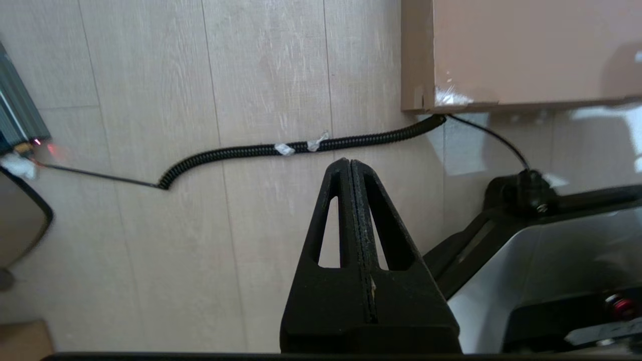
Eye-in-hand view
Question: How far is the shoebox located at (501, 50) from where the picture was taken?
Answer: roughly 45.0 centimetres

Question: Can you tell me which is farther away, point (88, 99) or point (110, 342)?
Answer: point (110, 342)

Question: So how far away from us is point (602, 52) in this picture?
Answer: roughly 45.7 centimetres

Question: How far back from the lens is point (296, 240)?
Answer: roughly 64.4 centimetres

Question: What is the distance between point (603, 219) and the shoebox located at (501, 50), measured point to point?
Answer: roughly 25.1 centimetres

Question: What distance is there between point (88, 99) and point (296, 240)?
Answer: roughly 45.9 centimetres

